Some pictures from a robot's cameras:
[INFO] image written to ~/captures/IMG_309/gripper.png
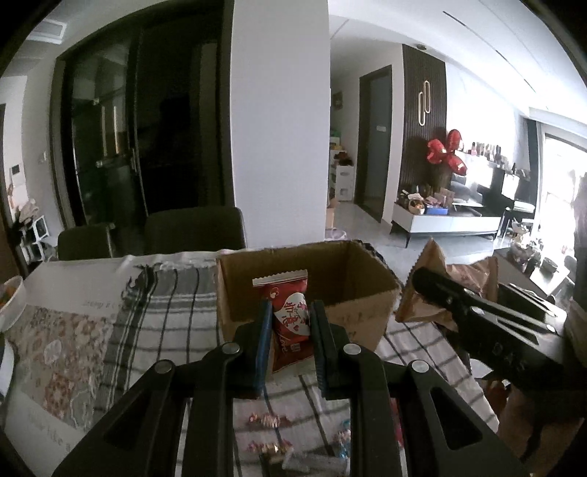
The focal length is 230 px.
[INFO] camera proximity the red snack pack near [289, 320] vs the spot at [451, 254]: The red snack pack near [289, 320]
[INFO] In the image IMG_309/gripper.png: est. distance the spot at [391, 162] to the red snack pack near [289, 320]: 2.760 metres
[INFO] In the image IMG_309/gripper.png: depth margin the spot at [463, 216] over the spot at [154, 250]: 1.458 metres
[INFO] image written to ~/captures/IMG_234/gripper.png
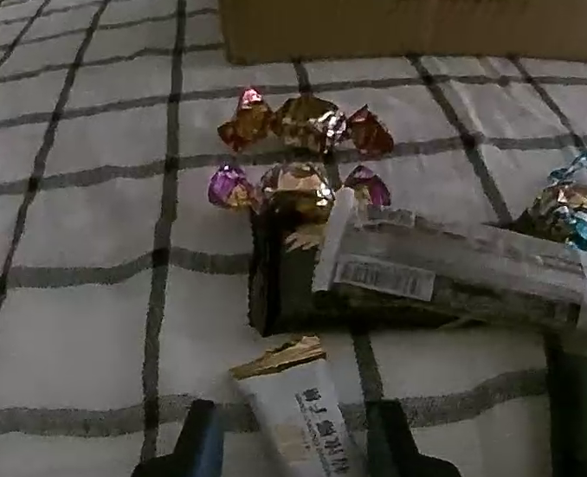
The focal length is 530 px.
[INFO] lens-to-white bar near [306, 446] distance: 0.117 metres
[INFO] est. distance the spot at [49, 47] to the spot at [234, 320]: 0.247 metres
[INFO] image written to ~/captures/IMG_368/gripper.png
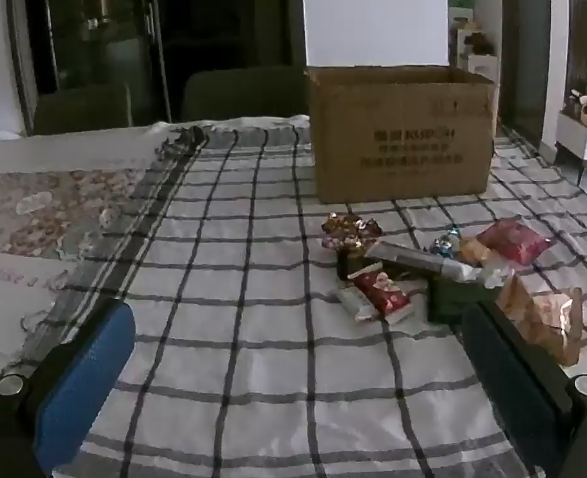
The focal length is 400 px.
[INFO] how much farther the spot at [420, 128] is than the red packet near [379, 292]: 0.117 metres
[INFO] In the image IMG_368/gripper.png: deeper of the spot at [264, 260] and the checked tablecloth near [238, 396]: The spot at [264, 260]
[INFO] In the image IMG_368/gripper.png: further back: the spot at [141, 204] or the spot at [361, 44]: The spot at [361, 44]
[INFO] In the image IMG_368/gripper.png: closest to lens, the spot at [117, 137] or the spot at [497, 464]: The spot at [497, 464]
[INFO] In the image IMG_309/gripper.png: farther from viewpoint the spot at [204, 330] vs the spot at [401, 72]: The spot at [401, 72]
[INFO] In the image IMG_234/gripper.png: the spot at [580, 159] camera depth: 0.188 metres
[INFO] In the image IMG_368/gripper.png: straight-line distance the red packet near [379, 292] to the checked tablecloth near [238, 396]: 0.144 metres
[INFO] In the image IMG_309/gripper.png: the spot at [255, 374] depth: 0.071 metres
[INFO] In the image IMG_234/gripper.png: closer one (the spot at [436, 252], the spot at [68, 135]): The spot at [436, 252]
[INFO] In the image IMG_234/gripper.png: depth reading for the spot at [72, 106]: 0.243 metres
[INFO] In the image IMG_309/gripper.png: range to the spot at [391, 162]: 2.362 metres
